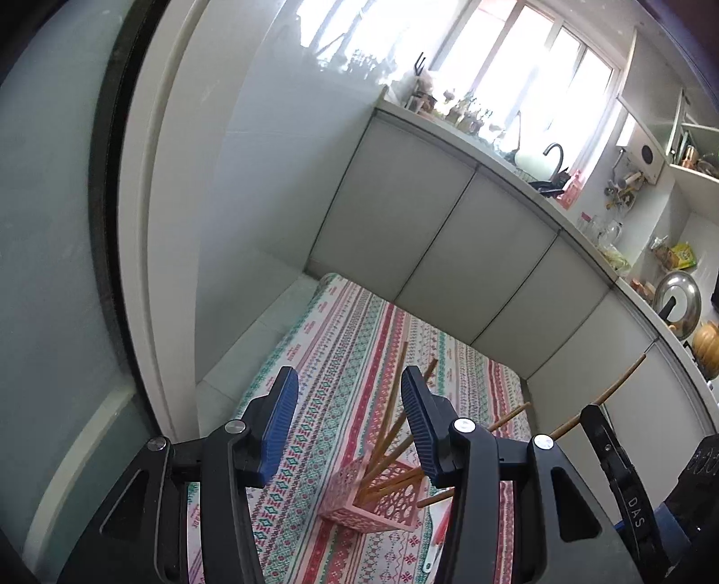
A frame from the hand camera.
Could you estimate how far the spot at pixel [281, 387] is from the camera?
0.10m

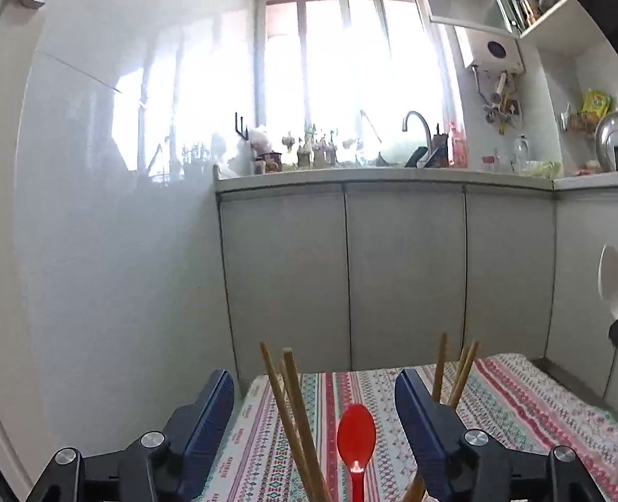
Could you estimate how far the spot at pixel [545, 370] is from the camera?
1.00m

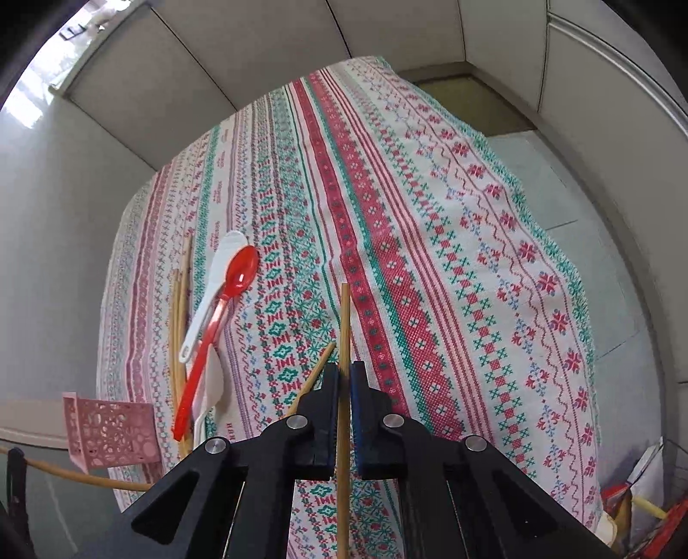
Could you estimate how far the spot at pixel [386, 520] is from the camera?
0.14m

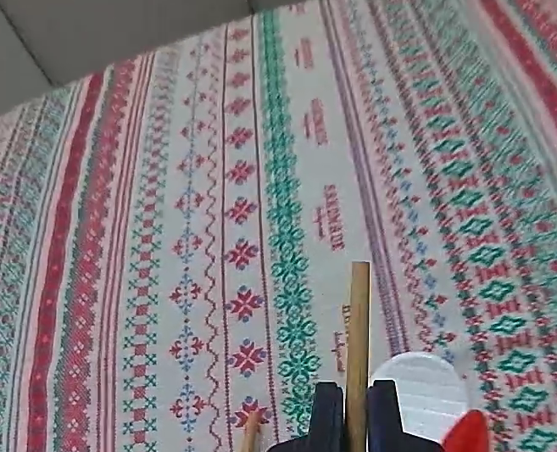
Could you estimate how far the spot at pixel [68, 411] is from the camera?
0.25m

